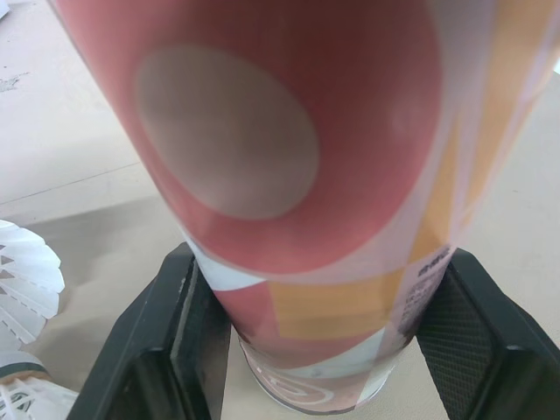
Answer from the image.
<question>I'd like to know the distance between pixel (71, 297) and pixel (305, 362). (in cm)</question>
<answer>About 10.1 cm.</answer>
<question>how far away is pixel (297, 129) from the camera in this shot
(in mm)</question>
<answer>About 43 mm.</answer>
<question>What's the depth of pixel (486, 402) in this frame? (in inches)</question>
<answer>About 2.4 in.</answer>
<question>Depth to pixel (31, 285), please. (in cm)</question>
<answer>About 12.6 cm.</answer>
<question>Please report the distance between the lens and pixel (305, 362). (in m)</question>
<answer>About 0.067 m.</answer>
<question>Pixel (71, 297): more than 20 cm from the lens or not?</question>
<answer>No.</answer>
